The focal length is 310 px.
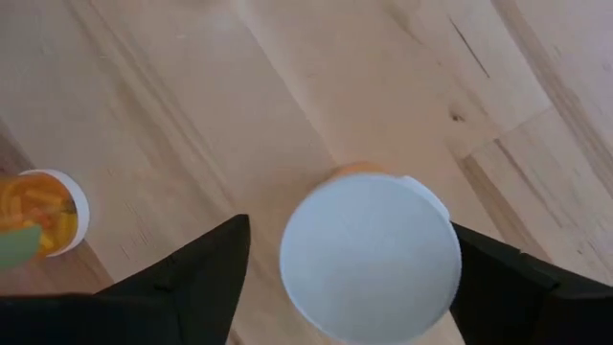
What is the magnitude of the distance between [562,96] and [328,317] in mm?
127

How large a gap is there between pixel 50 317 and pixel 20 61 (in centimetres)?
18.5

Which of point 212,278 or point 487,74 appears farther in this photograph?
point 487,74

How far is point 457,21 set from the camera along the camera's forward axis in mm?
127

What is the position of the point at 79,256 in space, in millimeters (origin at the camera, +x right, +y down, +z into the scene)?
(-125, 45, 167)

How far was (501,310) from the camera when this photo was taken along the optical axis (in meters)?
0.070

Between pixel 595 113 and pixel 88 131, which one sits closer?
pixel 595 113

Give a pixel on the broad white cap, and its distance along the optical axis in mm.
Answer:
(369, 254), 76 mm

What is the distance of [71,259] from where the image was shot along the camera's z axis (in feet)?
0.550

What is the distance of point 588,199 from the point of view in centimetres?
12.8

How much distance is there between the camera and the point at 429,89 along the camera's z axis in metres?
0.131

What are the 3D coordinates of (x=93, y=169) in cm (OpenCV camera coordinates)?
(-11.2, -0.2, 15.9)

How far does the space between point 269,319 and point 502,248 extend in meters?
0.117

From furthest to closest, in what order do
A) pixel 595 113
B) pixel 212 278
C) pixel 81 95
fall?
pixel 81 95 > pixel 595 113 > pixel 212 278

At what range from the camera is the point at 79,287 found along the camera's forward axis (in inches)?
6.66

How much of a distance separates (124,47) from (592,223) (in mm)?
224

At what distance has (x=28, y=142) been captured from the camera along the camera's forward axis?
0.162m

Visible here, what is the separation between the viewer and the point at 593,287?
0.060 metres
